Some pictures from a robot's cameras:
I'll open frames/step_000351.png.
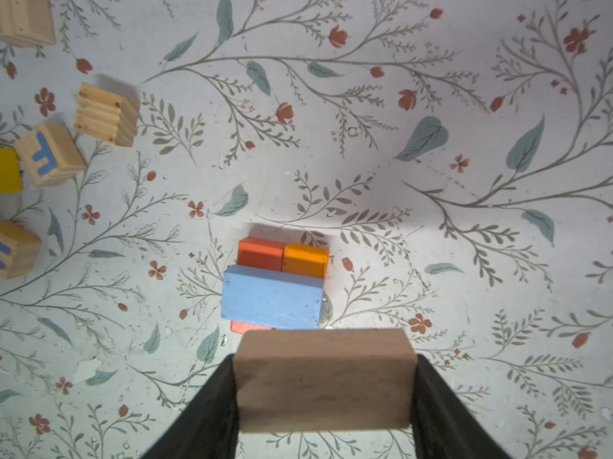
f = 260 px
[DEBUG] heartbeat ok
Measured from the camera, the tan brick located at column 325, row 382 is 8.4 cm away.
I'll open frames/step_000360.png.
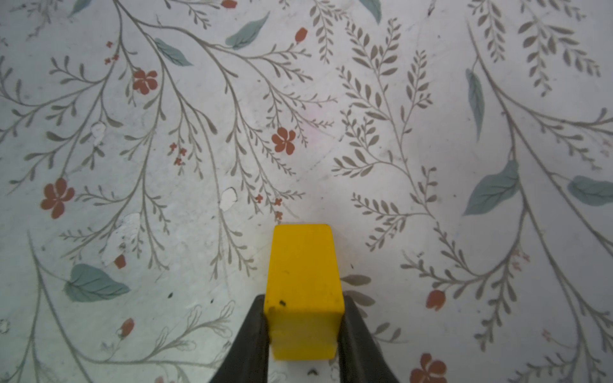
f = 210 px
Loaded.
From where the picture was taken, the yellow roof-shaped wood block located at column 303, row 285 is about 8.3 cm away.
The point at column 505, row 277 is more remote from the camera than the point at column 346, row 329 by 3.2 cm.
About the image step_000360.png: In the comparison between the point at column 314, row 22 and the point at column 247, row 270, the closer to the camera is the point at column 247, row 270.
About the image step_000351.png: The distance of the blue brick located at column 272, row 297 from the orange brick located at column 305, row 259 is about 2.9 cm.
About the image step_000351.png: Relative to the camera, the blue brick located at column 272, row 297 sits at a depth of 15.5 cm.
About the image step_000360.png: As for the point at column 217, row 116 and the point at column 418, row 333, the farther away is the point at column 217, row 116.
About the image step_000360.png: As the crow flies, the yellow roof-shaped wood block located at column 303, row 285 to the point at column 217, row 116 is 9.7 cm.
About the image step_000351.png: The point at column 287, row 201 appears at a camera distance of 17.6 cm.
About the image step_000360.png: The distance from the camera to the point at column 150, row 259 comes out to 11.0 cm.
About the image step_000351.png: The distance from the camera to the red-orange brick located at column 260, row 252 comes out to 16.8 cm.
